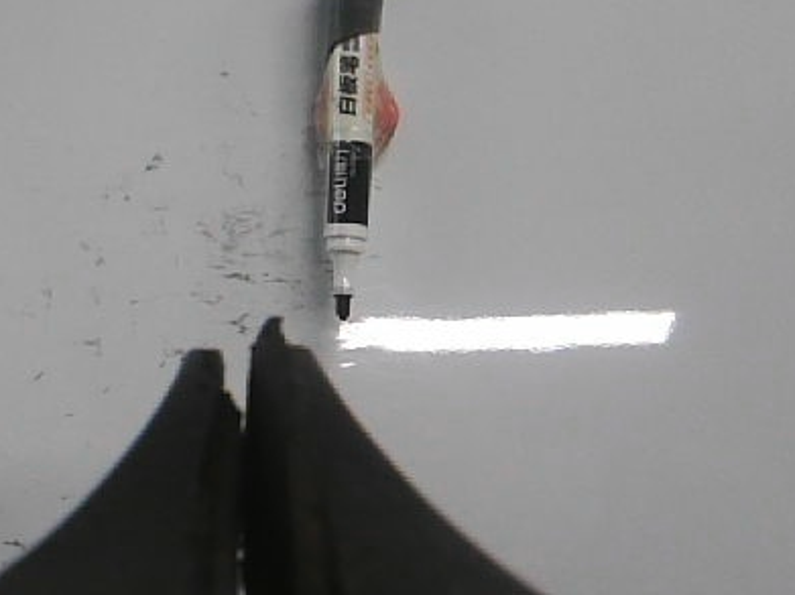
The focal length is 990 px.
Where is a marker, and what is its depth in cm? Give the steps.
Location: (354, 94)
Edges: (318, 118), (395, 118)
Apparent span = 395 - 318 = 77 px
Physical span ≈ 2.7 cm
Distance = focal length · physical span / apparent span = 990 · 2.7 / 77 = 34.7 cm
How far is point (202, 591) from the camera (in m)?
0.069
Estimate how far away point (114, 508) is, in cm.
8.4
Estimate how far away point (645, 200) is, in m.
0.348
